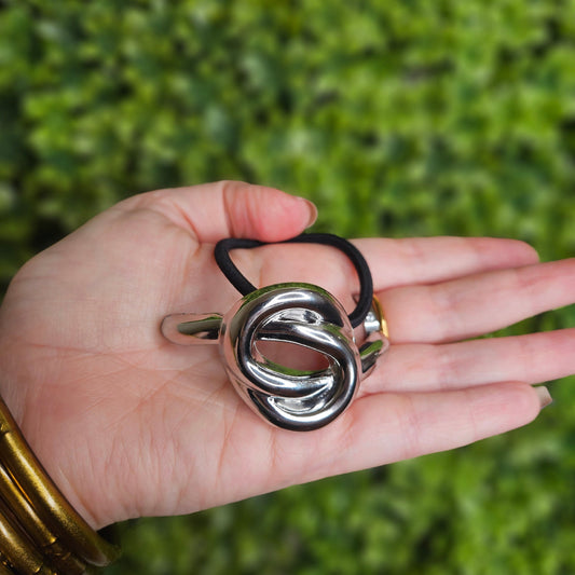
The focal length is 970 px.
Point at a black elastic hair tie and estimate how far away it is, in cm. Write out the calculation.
Position in the image: (300, 240)
Edges: (214, 250), (372, 281)
Size in the image = √((372 − 214)² + (281 − 250)²) = 161 px
Actual size ≈ 5.4 cm
Depth = focal length × actual size ÷ size in the image = 970 × 5.4 ÷ 161 = 32.5 cm
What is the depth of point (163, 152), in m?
0.426
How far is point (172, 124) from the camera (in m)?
0.423
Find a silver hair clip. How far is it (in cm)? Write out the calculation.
Position in the image: (289, 327)
Edges: (166, 316), (375, 359)
Size in the image = √((375 − 166)² + (359 − 316)²) = 213 px
Actual size ≈ 6.4 cm
Depth = focal length × actual size ÷ size in the image = 970 × 6.4 ÷ 213 = 29.1 cm
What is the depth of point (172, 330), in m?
0.309
